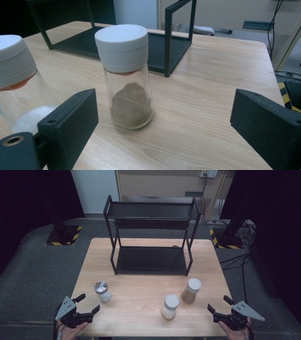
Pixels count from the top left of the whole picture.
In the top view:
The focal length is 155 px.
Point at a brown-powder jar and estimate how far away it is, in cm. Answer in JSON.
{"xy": [127, 76], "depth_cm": 16.8}
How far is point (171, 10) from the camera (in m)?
0.250
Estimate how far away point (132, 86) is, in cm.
17.9
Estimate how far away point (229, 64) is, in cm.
36.6
